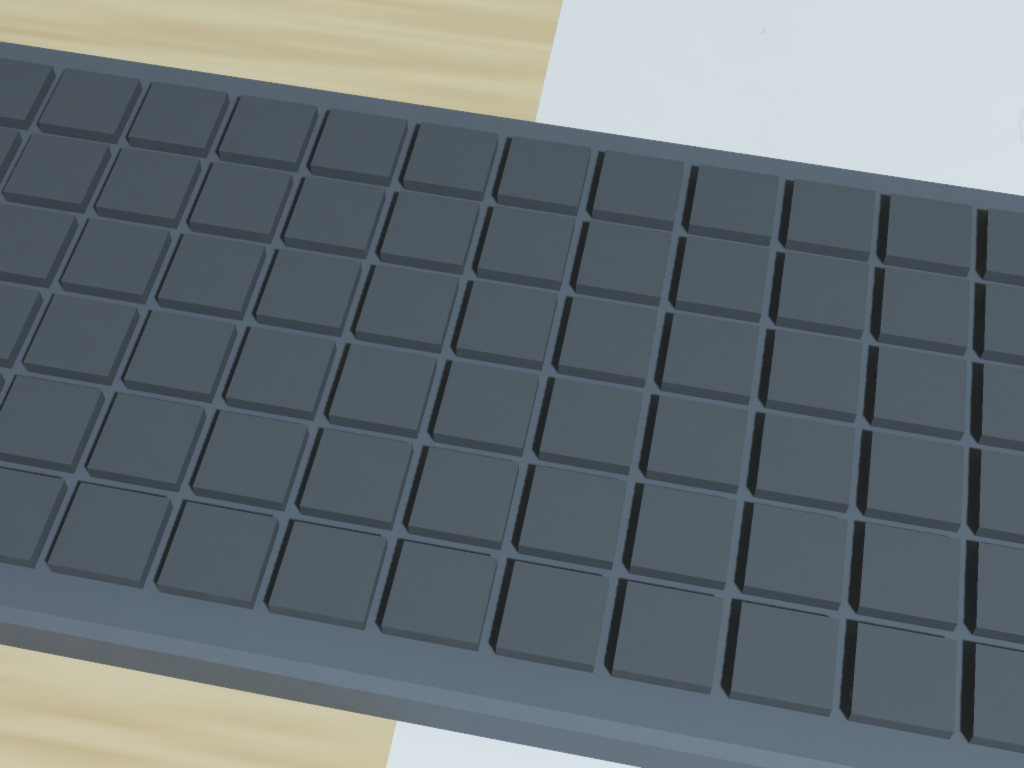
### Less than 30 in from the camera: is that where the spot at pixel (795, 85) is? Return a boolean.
True

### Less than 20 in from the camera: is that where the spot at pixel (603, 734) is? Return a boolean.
True

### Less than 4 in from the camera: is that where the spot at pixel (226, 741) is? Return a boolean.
False

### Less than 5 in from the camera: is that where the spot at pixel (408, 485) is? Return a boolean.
False

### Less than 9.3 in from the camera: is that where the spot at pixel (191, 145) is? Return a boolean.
False

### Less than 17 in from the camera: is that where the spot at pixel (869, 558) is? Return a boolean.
True

